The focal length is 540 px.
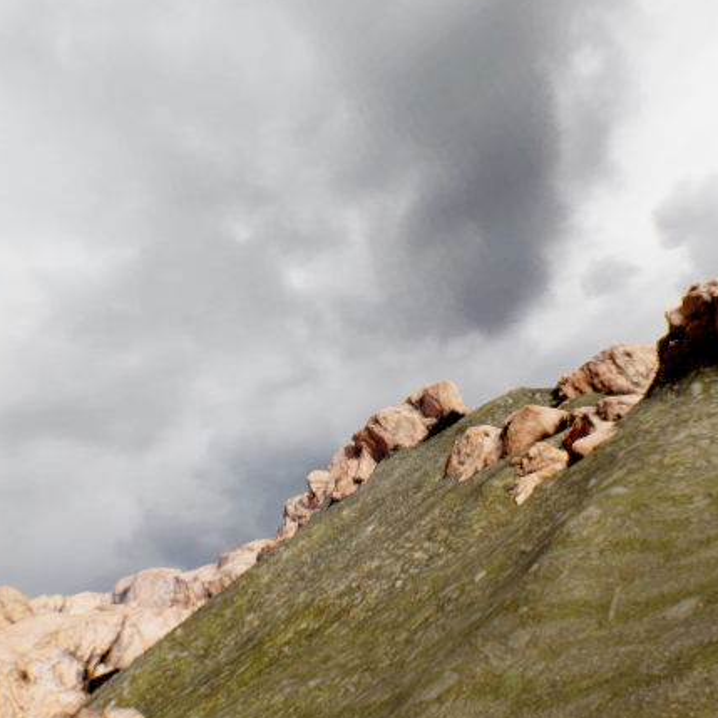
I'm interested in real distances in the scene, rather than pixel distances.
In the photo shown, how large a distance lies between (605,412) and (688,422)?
98.7 feet

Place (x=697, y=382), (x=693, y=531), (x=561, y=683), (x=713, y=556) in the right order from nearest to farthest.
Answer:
1. (x=561, y=683)
2. (x=713, y=556)
3. (x=693, y=531)
4. (x=697, y=382)

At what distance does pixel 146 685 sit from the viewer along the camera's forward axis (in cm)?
6674

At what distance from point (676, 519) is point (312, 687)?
65.4ft

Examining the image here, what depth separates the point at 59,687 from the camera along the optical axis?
7436 cm

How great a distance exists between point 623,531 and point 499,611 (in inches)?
186

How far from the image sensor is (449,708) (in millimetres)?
13063

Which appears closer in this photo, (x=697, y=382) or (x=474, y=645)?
(x=474, y=645)

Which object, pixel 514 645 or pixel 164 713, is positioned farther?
pixel 164 713

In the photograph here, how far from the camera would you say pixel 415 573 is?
4694cm

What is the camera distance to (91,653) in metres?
79.6

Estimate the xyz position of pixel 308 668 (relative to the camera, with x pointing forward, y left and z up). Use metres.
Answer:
(31.21, 2.57, -16.43)

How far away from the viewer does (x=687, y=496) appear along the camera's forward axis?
59.2ft

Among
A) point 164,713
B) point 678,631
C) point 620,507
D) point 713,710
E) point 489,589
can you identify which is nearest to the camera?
point 713,710

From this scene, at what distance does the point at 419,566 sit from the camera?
49.0 m

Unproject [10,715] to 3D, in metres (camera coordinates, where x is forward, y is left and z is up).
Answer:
(68.54, 39.53, -40.12)

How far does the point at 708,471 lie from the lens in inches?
758

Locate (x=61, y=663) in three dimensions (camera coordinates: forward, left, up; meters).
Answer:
(77.71, 38.89, -39.38)

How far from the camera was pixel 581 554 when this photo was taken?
17.5 meters

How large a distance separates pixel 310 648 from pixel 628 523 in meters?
30.8

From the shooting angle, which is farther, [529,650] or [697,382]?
[697,382]

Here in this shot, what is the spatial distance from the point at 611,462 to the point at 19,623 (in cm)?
9110

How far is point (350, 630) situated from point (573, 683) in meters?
29.7
